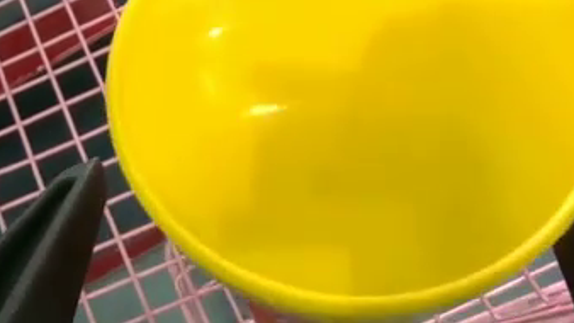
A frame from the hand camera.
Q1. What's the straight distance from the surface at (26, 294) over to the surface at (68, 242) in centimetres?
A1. 1.9

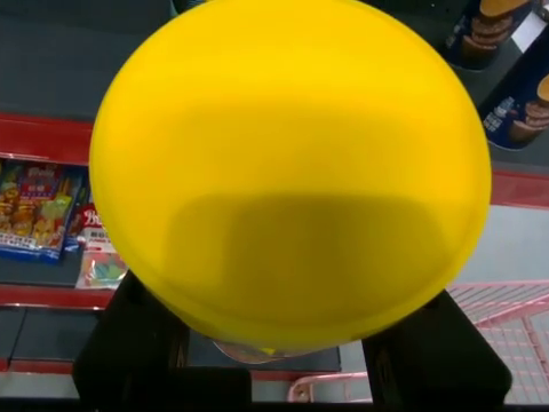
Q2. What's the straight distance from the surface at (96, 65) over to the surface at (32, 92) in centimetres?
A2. 7.2

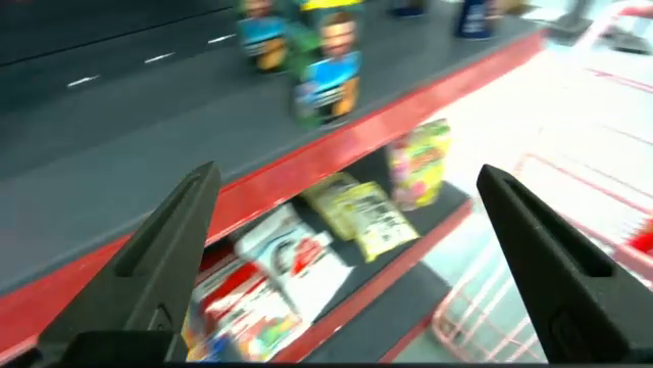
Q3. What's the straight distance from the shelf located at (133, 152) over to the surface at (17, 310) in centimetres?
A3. 16.8

